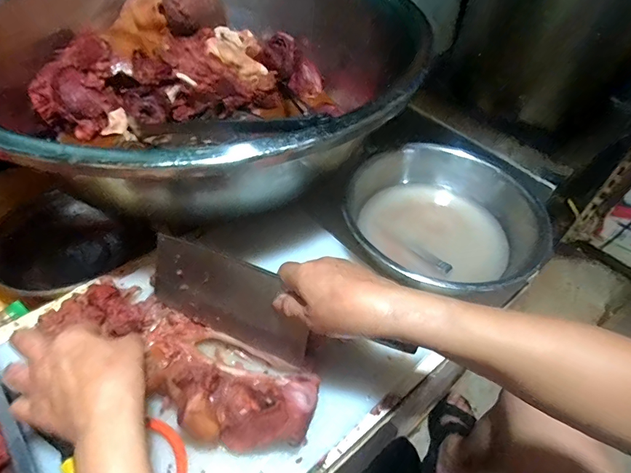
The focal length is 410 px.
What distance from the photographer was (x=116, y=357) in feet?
1.054

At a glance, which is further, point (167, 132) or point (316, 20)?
point (316, 20)

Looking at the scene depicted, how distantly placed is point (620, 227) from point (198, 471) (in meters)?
1.701

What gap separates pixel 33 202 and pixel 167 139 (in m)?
0.233

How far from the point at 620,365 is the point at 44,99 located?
31.65 inches

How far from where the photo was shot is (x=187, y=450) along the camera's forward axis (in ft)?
1.269

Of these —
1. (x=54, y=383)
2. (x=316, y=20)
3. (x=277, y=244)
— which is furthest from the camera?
(x=316, y=20)

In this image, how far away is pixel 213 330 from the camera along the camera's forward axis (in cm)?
45.5

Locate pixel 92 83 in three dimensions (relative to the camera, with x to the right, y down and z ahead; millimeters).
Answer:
(-356, -244, 651)

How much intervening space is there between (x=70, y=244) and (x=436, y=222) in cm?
60.2

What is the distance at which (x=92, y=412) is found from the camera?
0.288m

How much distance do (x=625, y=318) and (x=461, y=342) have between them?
134.1cm

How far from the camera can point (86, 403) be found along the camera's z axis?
0.293m

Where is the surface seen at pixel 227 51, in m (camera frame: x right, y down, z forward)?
(-0.155, -0.325, 0.721)

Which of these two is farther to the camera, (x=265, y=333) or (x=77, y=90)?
(x=77, y=90)

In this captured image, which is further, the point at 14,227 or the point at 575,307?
the point at 575,307

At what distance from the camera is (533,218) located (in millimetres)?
606

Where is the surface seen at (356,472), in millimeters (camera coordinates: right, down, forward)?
(79, 452, 767)

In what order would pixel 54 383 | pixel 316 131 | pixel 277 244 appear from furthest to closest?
pixel 277 244 > pixel 316 131 > pixel 54 383

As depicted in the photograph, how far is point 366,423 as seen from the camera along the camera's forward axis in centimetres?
43.7

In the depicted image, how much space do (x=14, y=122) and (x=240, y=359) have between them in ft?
2.064

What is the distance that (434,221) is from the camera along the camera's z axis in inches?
25.42

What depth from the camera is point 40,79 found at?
0.643 metres
